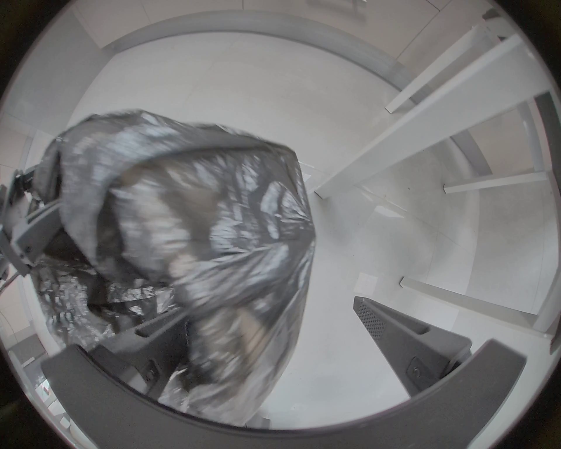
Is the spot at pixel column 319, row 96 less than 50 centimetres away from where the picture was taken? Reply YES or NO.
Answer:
YES
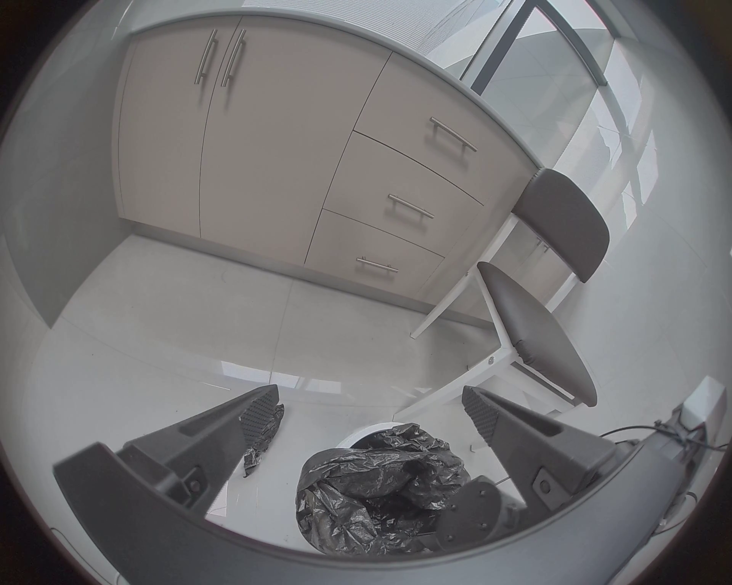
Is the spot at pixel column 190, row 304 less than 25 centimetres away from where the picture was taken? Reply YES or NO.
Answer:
NO
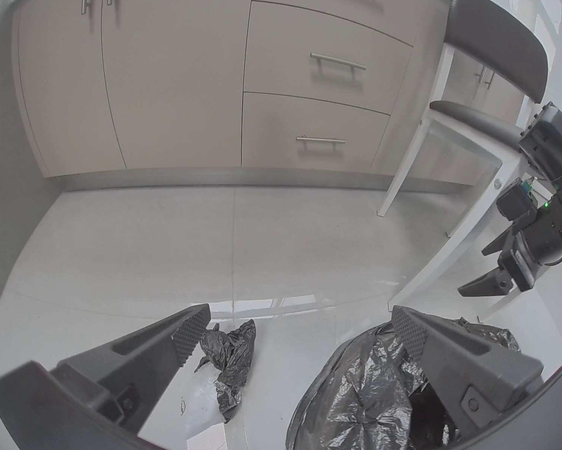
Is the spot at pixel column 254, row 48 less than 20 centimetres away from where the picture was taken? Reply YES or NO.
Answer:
NO
